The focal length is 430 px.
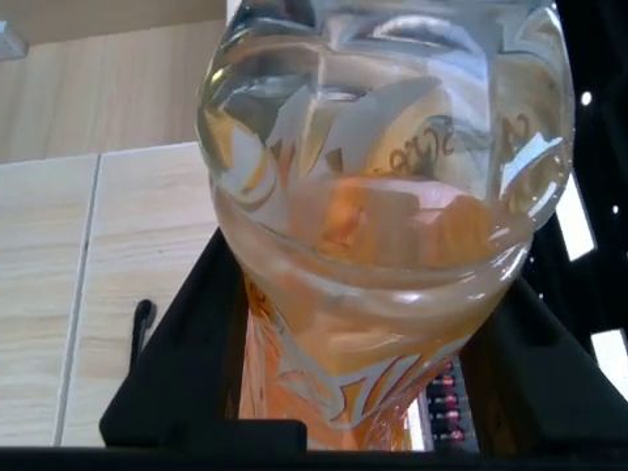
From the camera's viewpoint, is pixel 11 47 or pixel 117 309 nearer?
pixel 117 309

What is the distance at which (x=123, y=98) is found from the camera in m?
1.087

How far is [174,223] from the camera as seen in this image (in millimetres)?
378

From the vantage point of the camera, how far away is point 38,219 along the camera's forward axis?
0.393 meters

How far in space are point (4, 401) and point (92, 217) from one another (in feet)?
0.527

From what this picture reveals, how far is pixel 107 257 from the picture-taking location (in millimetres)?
371

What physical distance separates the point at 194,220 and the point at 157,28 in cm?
102.9

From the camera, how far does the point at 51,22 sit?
3.721ft

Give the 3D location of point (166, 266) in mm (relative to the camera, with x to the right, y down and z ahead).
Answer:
(-124, 26, 363)

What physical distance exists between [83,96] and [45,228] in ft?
2.854

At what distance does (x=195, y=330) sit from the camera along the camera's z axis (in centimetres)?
8.4

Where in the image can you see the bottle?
[383, 183]

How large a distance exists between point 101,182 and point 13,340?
15.3 cm

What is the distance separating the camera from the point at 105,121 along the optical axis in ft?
3.494

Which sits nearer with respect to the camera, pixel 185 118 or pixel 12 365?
pixel 12 365

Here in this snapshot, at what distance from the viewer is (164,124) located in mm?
1045

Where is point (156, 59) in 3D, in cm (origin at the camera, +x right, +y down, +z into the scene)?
(-41.7, -46.7, 113.3)
